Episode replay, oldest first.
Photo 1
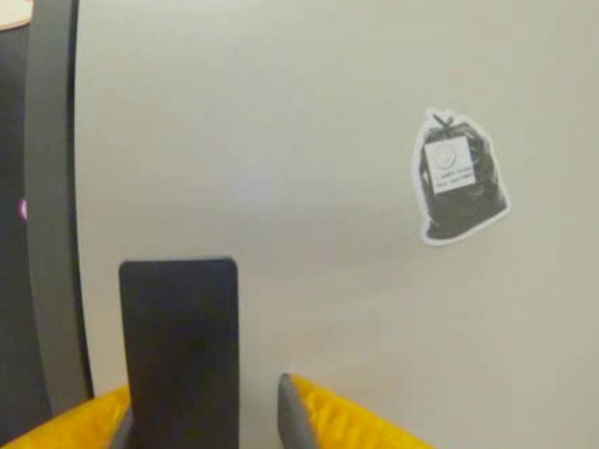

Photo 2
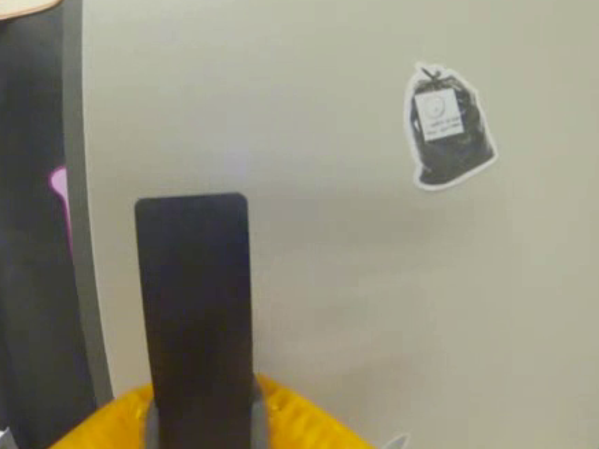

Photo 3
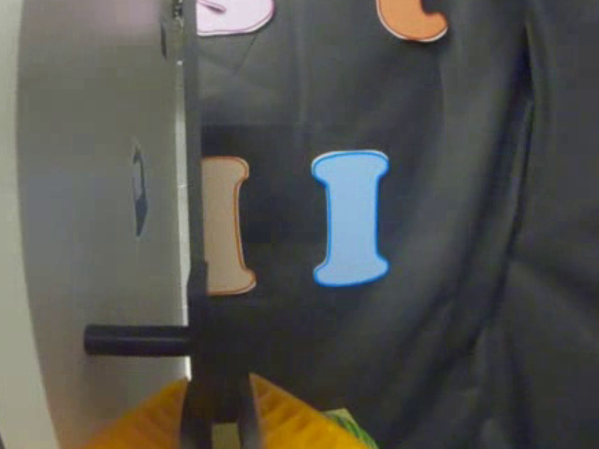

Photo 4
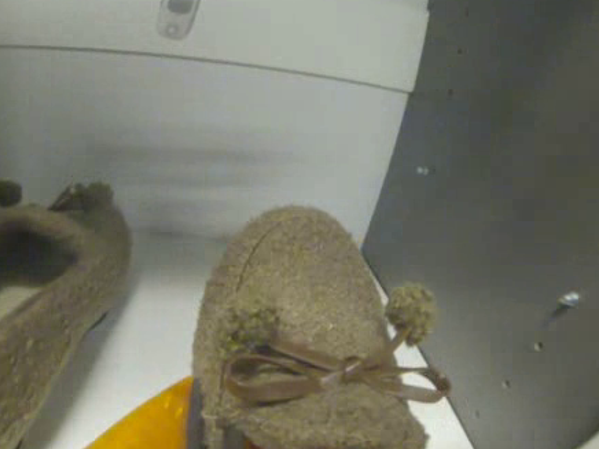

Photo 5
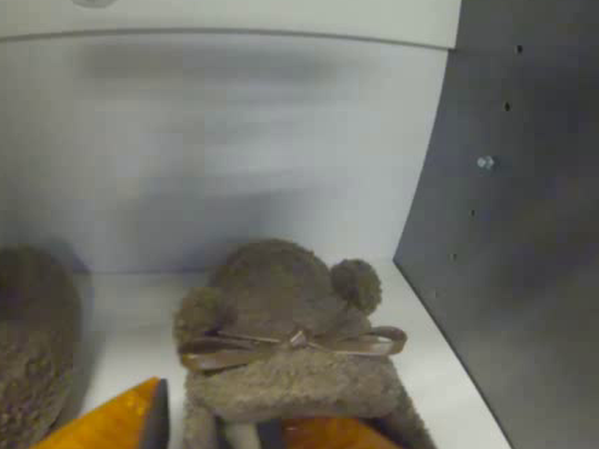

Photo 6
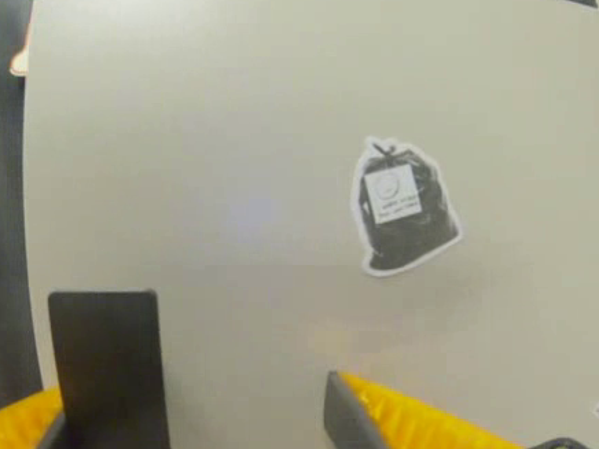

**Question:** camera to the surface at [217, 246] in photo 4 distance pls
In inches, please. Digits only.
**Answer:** 13.8

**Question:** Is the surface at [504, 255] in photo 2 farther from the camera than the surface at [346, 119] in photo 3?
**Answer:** No.

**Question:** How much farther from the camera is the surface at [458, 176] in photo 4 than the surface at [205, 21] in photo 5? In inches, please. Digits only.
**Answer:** 3.1

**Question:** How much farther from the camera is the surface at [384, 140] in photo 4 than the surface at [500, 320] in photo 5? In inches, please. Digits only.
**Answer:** 6.2

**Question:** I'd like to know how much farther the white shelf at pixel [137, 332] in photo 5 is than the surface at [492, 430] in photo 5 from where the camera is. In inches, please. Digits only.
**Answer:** 1.3

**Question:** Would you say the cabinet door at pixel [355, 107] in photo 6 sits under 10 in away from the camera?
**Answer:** Yes.

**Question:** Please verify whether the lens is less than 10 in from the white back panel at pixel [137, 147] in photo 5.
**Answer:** Yes.

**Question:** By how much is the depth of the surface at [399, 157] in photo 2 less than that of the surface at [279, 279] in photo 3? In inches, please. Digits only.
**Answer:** 30.7

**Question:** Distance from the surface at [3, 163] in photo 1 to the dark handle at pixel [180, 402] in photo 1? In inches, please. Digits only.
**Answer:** 27.6

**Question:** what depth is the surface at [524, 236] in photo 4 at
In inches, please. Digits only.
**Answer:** 8.0

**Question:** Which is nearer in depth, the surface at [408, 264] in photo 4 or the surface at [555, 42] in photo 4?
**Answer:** surface at [555, 42] in photo 4

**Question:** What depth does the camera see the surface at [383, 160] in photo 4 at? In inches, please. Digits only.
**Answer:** 14.1

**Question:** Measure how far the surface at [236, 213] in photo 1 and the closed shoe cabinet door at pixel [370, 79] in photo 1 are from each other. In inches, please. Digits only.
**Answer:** 2.7

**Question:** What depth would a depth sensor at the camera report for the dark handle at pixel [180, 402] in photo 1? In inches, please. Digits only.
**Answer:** 4.4

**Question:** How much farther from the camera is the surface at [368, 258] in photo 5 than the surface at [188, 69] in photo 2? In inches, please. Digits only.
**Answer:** 5.7

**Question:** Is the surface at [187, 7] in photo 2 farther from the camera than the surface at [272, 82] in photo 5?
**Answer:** No.

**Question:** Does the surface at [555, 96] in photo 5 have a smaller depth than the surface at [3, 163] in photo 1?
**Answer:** Yes.

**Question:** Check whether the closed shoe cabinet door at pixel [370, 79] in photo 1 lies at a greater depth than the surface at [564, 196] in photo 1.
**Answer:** No.

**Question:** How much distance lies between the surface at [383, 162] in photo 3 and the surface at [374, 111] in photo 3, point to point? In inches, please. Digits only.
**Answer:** 4.8

